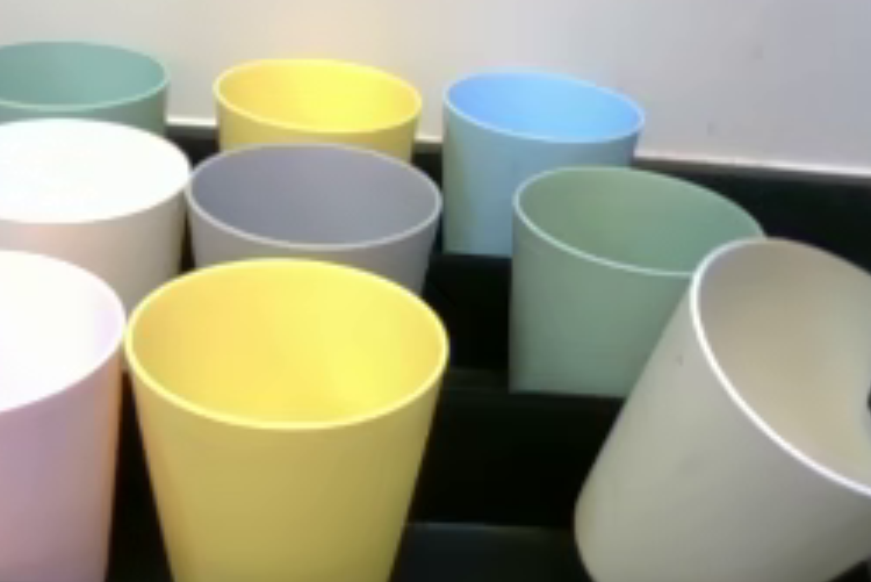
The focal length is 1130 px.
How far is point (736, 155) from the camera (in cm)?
50.1
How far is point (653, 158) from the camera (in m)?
0.497
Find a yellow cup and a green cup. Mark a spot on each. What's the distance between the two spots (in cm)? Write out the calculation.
Yellow cup: at (283, 350), depth ~ 29.4 cm
Green cup: at (29, 78), depth ~ 41.8 cm
Difference across the image ~ 15.2 cm
Depth difference = 41.8 - 29.4 = 12.4 cm
Distance = sqrt(difference across the image**2 + depth difference**2) = sqrt(15.2**2 + 12.4**2) = 19.6 cm
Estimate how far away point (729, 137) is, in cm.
49.7
